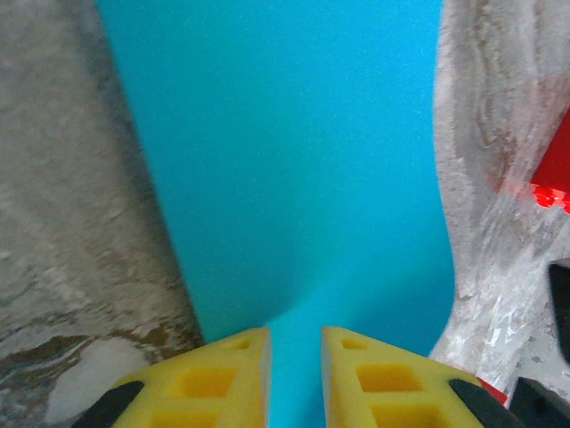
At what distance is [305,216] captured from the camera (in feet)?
0.280

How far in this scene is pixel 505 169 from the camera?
187 mm

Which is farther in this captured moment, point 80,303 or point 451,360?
point 451,360

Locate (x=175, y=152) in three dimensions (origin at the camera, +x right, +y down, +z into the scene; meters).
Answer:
(-0.020, -0.011, 0.063)

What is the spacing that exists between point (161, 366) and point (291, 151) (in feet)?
0.169

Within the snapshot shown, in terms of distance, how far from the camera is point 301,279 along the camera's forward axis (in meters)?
0.093

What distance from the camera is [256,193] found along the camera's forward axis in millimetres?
75

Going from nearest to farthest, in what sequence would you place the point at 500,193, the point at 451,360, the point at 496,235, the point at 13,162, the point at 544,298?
1. the point at 13,162
2. the point at 500,193
3. the point at 496,235
4. the point at 451,360
5. the point at 544,298

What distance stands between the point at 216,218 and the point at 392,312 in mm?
82

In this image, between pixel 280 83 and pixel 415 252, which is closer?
pixel 280 83

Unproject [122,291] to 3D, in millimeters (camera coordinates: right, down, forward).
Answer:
(-33, 15, 68)

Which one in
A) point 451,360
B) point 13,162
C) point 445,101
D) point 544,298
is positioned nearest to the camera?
point 13,162

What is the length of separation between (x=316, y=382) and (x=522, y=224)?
0.714 ft

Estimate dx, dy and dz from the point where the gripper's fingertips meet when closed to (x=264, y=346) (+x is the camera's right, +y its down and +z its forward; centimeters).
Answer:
(-0.7, -0.6, -1.5)

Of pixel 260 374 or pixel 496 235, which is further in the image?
pixel 496 235

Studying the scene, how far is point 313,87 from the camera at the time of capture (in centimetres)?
7.5

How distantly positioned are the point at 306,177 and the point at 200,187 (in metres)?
0.025

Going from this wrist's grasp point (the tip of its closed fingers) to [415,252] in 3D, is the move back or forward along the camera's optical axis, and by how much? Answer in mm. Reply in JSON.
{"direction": "forward", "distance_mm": 30}

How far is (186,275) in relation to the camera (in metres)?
0.074

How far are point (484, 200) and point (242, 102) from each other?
0.531 ft

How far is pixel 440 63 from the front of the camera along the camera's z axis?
0.112 metres

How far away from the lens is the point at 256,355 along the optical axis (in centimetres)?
7.3

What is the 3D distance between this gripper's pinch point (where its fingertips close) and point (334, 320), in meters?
0.020

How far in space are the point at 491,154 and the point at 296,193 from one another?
13.1 cm

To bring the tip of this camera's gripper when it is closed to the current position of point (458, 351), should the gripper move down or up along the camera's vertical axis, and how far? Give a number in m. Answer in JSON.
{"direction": "down", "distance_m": 0.068}

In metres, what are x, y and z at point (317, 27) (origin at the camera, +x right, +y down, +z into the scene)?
(0.006, -0.039, 0.073)

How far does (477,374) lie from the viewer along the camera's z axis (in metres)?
0.344
